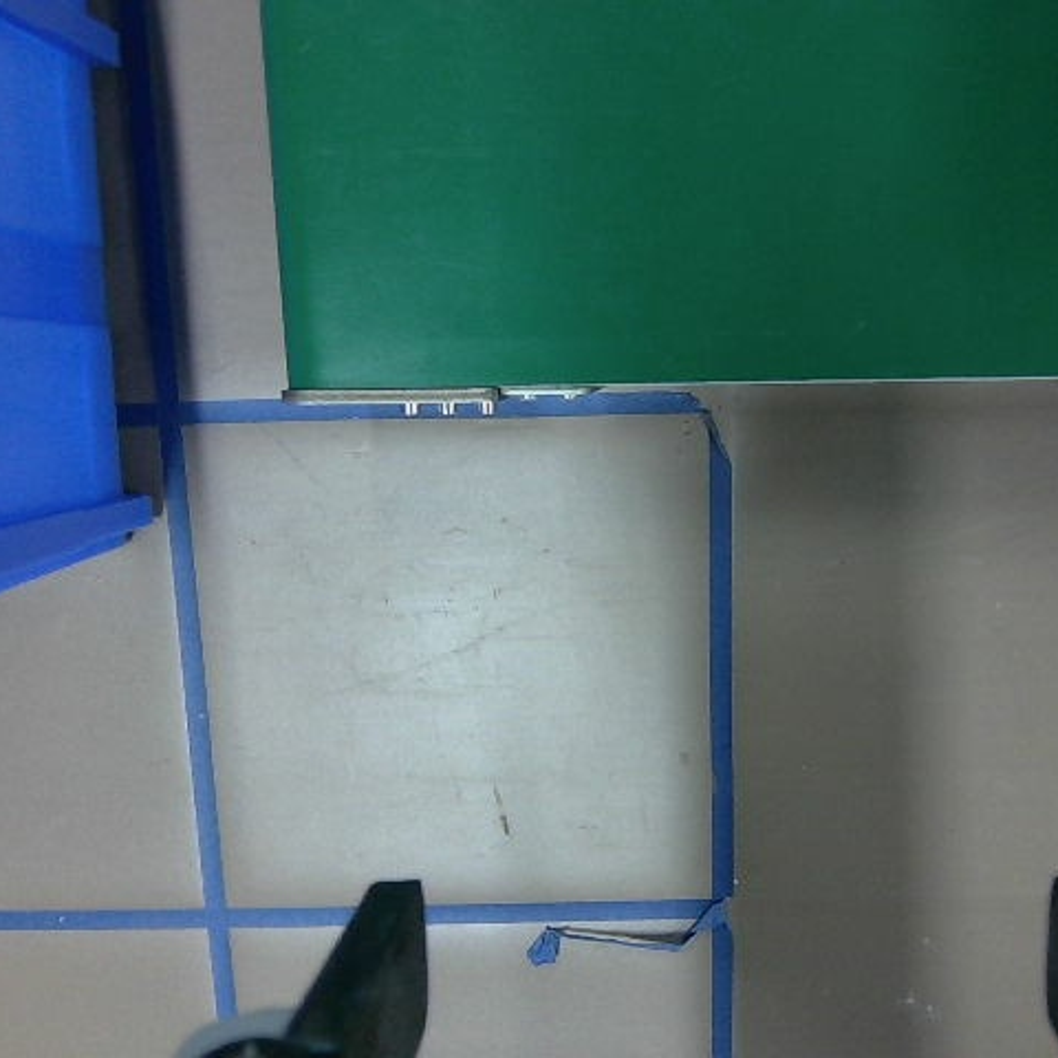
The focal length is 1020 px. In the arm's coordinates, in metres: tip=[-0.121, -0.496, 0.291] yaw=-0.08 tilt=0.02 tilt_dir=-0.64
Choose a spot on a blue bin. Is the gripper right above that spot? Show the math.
Blue bin: pixel (40, 505)
Spot straight below the gripper: (691, 579)
Error right in the image ≈ -0.247 m
Error up in the image ≈ 0.044 m
Image right, in the arm's axes = (cos(yaw), sin(yaw)) = (cos(-0.08), sin(-0.08)) = (0.997, -0.080)
Image up, in the arm's axes = (-sin(yaw), cos(yaw)) = (0.080, 0.997)
Move = error right * image right + error up * image up = -0.247 * (0.997, -0.080) + 0.044 * (0.080, 0.997) = (-0.243, 0.064) m
Goal = tip + move = (-0.121, -0.496) + (-0.243, 0.064) = (-0.364, -0.432) m
Length of the move = sqrt((-0.243)^2 + 0.064^2) = 0.251 m
Lined up (within 0.02 m)? 0.251 >= 0.02, so no
